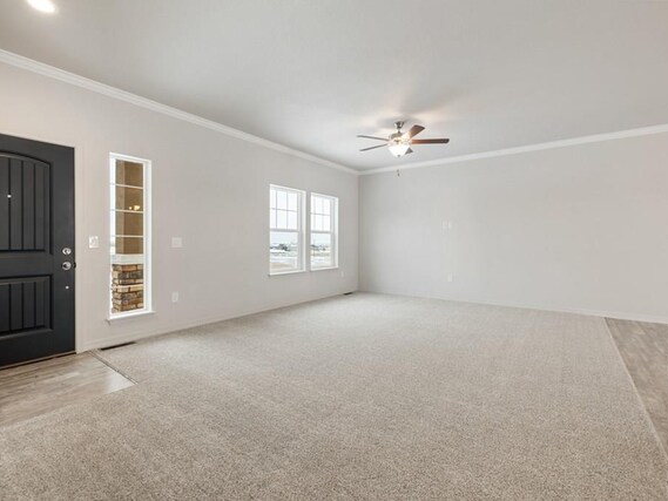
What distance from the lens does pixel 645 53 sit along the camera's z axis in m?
2.96

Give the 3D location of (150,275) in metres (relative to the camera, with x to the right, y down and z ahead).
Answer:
(-2.26, 0.30, 4.18)

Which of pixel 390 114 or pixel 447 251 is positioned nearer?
pixel 390 114

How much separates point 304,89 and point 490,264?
15.1 ft

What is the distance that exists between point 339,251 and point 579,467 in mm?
5876

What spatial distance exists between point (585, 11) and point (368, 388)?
10.7 feet

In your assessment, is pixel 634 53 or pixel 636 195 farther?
pixel 636 195

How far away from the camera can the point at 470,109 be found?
423cm

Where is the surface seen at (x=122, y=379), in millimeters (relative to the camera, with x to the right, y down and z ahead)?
(-1813, 1109, 2906)

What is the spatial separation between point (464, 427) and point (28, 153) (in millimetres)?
4379

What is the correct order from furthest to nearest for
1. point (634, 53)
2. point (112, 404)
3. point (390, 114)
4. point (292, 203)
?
point (292, 203) > point (390, 114) > point (634, 53) > point (112, 404)

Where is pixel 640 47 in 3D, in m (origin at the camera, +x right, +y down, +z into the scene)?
(2.64, -1.75, 2.87)

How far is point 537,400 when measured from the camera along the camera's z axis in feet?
8.25

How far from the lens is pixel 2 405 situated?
2450 mm

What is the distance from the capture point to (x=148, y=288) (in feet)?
13.7

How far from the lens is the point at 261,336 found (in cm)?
418

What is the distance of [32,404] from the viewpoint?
2472 mm

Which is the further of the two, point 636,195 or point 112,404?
point 636,195

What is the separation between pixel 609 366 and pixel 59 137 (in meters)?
5.86

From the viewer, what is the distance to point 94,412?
7.67 feet

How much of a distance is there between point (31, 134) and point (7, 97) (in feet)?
1.09

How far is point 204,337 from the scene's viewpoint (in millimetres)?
4128

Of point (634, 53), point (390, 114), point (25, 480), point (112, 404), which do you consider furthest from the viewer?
point (390, 114)
